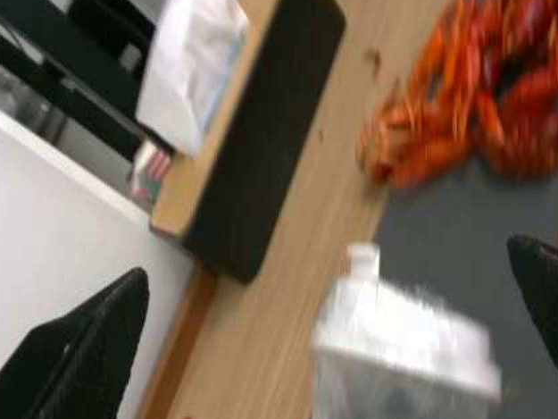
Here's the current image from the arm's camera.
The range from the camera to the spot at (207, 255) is 37.8 centimetres.
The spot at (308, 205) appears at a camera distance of 38.5 centimetres.
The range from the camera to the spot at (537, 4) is 24.9 centimetres.
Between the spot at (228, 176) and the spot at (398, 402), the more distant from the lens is the spot at (228, 176).
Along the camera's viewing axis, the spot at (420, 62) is 31.1 centimetres out.
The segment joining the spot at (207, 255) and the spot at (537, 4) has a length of 27.3 centimetres.
